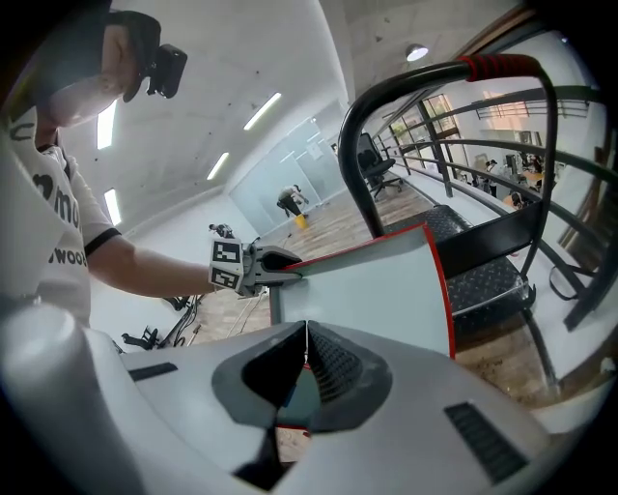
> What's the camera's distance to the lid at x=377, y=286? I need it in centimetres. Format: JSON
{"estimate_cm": 21.1}
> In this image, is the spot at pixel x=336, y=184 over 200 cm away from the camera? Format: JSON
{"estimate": true}
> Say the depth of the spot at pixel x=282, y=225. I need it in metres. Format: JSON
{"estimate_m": 5.325}
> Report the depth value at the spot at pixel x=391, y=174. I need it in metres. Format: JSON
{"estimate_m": 2.803}
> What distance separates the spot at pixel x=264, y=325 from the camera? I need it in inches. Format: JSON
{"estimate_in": 49.9}
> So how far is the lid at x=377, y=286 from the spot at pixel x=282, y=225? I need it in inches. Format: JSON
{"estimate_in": 209.2}
